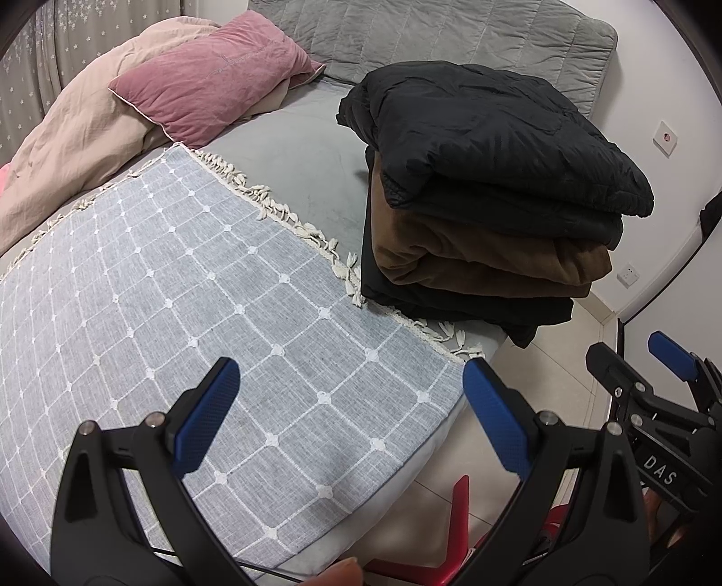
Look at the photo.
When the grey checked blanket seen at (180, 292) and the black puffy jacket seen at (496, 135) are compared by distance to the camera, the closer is the black puffy jacket.
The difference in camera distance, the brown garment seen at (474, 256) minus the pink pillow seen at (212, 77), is -29.1 centimeters.
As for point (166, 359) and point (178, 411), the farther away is point (166, 359).
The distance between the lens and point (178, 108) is 48.3 centimeters.
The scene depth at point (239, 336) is 28.8 centimeters.
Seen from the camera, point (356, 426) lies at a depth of 24.5 centimeters.
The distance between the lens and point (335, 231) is 39.8 centimeters.
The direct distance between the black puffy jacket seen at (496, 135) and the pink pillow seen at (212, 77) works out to 73.8 centimeters.
